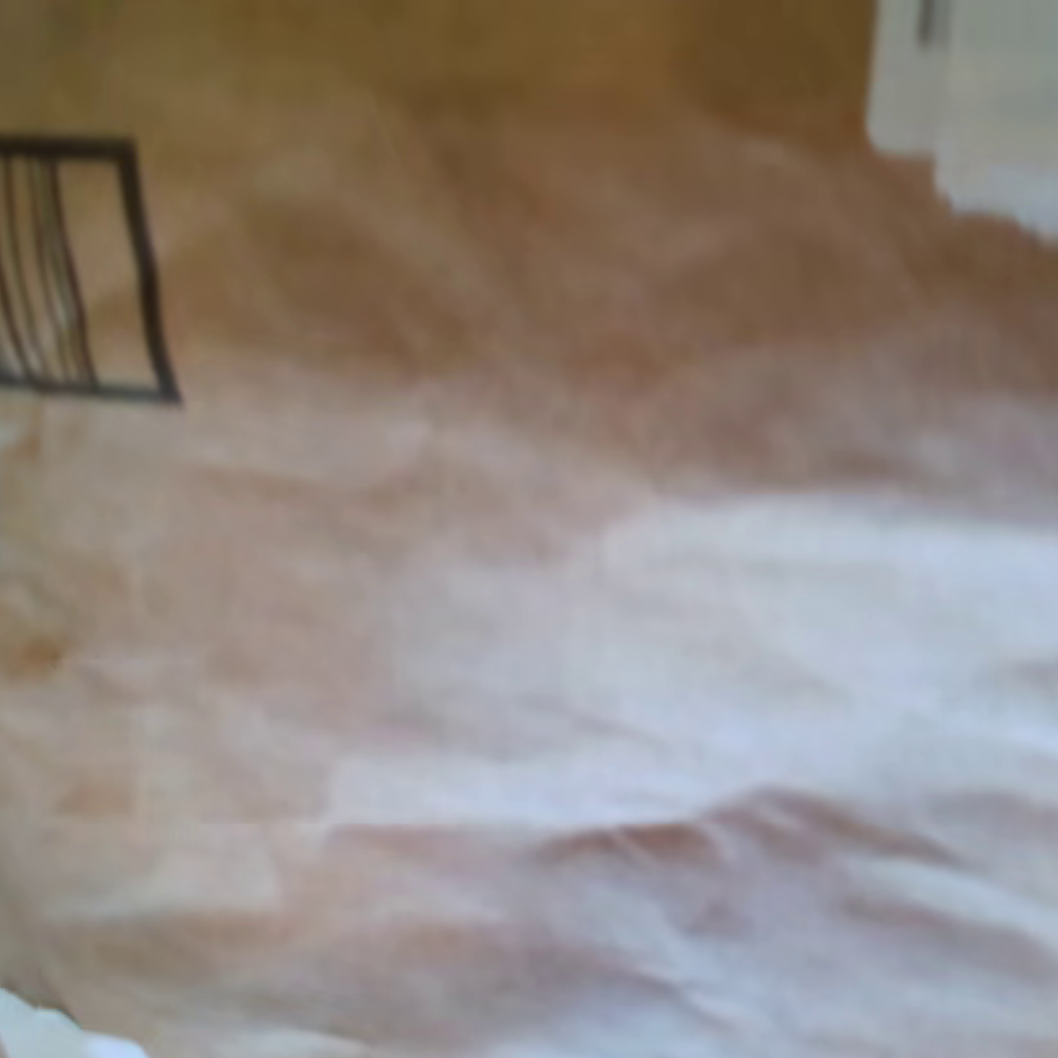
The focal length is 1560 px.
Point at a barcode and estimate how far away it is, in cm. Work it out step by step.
Position in the image: (6, 269)
Opposite edges: (28, 135), (28, 387)
Apparent size = 387 - 135 = 252 px
Physical size ≈ 3.8 cm
Distance = focal length * physical size / apparent size = 1560 * 3.8 / 252 = 23.5 cm
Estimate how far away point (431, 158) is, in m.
0.201
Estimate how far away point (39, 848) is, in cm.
33.0
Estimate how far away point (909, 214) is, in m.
0.187
